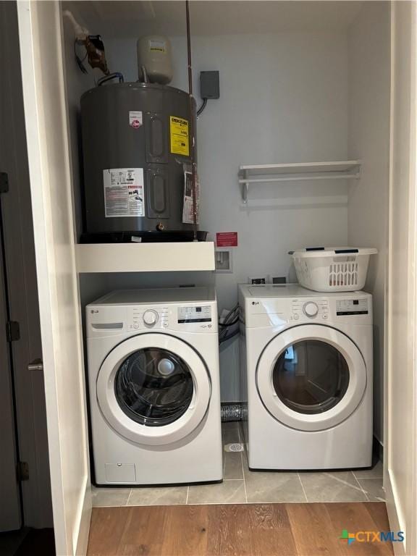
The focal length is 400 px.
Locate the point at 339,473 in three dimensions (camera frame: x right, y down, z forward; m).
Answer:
(0.63, 0.94, 1.92)

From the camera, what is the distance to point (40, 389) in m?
1.74

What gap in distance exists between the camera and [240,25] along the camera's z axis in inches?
91.7

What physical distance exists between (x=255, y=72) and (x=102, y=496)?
2470mm

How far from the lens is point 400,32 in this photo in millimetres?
1307

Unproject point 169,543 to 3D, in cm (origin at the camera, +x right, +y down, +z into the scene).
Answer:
(-15, 102, 154)

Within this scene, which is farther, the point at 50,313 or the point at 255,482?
the point at 255,482

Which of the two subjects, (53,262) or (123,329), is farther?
(123,329)

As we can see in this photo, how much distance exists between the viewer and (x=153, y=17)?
2.24 m

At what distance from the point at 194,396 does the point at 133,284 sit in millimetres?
971

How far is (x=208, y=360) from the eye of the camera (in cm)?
179

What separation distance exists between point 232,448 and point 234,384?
462mm

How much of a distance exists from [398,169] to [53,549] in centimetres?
199

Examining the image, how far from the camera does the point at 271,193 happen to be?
2.51 meters

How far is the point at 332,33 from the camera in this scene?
2.41m

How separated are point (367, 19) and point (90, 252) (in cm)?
189

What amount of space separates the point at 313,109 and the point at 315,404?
1.74 metres

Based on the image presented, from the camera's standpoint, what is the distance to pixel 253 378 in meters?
1.89

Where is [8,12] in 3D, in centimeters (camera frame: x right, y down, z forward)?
(-80, -107, 161)

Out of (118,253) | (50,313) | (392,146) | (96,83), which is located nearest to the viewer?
(50,313)

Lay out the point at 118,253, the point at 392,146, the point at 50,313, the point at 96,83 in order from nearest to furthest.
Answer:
1. the point at 50,313
2. the point at 392,146
3. the point at 118,253
4. the point at 96,83

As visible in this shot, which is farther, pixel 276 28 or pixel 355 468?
pixel 276 28

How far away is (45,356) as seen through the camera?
1.14 m
